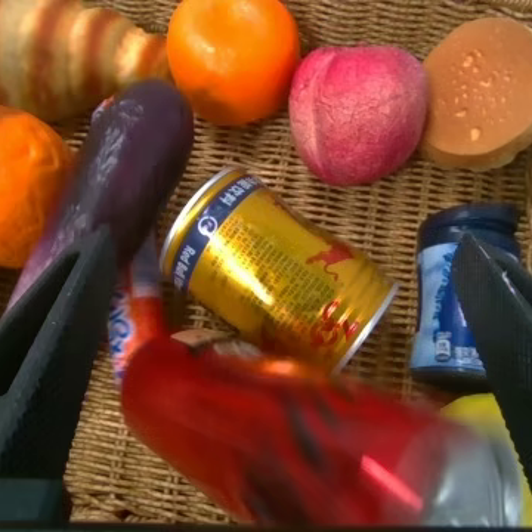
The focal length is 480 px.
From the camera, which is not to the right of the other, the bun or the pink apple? the pink apple
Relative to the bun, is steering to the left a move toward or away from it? away from
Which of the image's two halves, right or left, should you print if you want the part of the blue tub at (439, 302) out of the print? left
